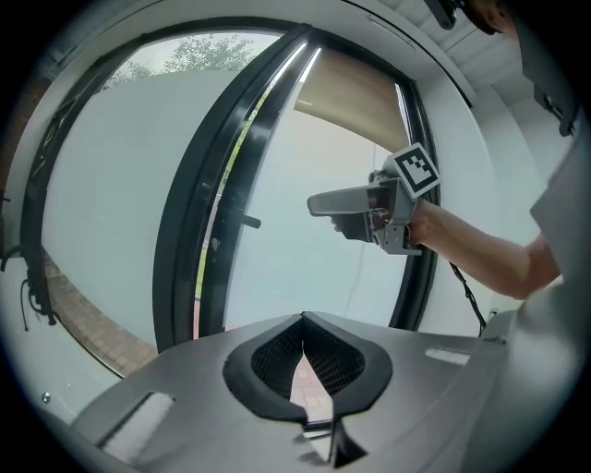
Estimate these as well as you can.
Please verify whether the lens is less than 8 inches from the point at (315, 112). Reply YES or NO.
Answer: NO
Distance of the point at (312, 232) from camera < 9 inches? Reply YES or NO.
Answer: NO
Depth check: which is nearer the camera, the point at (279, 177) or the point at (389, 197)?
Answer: the point at (389, 197)
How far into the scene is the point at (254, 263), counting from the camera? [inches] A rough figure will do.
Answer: 15 inches
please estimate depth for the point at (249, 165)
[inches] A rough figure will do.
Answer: 15 inches
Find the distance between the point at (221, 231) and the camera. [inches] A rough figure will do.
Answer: 14 inches
